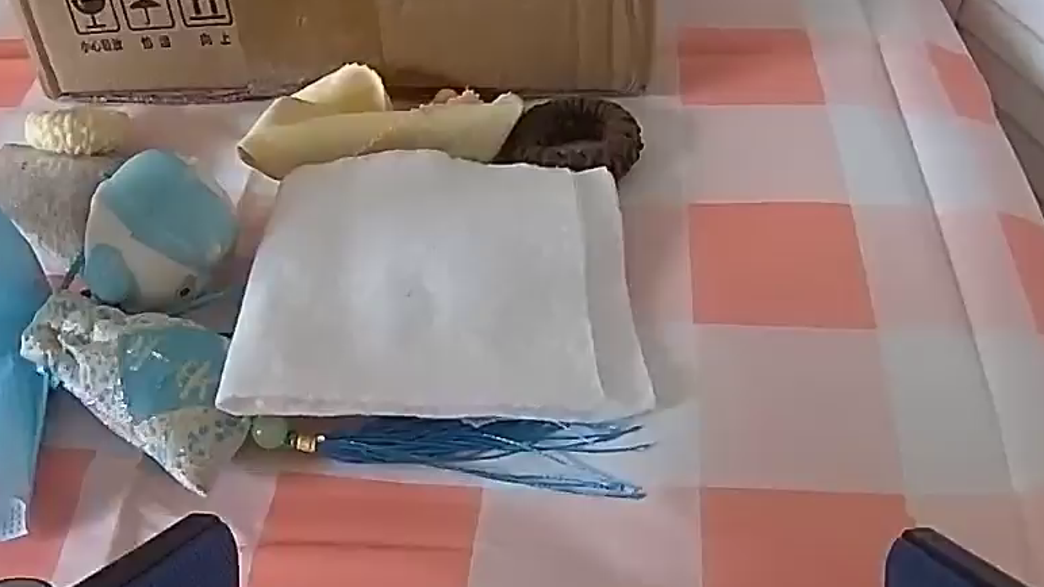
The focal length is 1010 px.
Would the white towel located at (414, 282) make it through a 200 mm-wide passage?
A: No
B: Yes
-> B
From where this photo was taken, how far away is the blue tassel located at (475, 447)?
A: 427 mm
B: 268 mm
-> B
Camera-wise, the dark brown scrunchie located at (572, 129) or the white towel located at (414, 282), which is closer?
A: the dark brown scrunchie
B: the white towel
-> B
